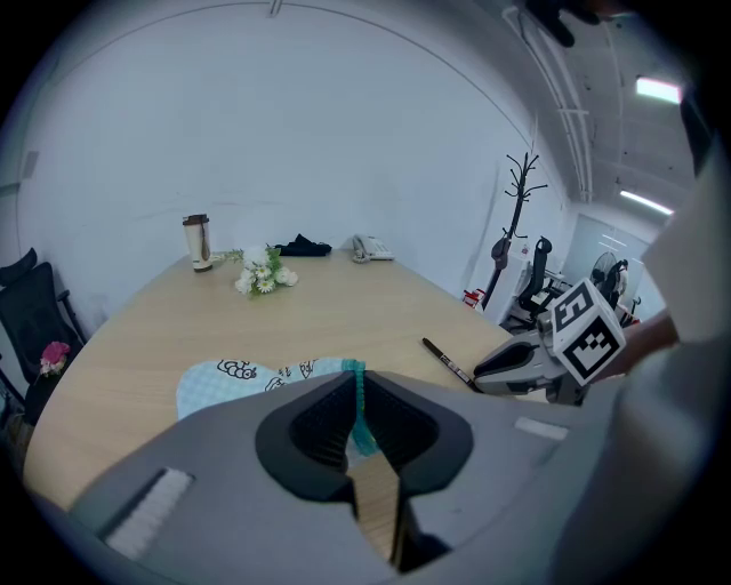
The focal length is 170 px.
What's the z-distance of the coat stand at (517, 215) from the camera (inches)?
Its depth is about 43.0 inches.
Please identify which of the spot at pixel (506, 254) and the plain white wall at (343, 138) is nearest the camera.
The plain white wall at (343, 138) is closest.
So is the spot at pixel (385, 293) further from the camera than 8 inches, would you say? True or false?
true
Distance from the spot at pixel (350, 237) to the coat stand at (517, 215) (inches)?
Roughly 56.1 inches in a straight line.
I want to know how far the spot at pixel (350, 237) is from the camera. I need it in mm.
Its depth is about 911 millimeters.
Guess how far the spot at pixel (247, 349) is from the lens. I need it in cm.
Roughly 24.4 centimeters from the viewpoint.
